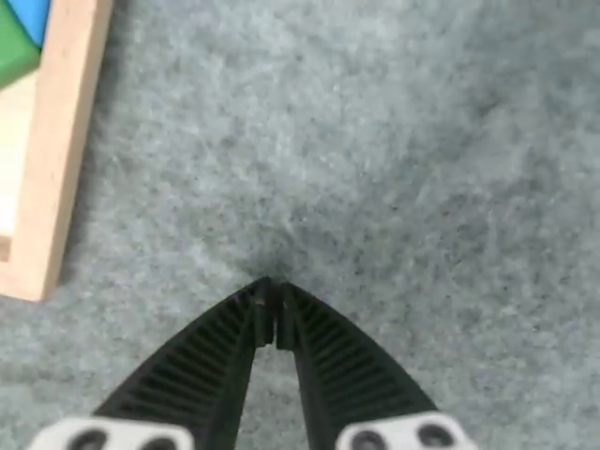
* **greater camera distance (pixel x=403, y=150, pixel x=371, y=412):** pixel x=403, y=150
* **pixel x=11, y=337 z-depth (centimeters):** 11.7
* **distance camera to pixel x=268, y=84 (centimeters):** 10.7
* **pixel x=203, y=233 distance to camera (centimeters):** 11.4
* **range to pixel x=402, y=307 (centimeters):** 12.3
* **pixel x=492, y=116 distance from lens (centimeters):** 11.2
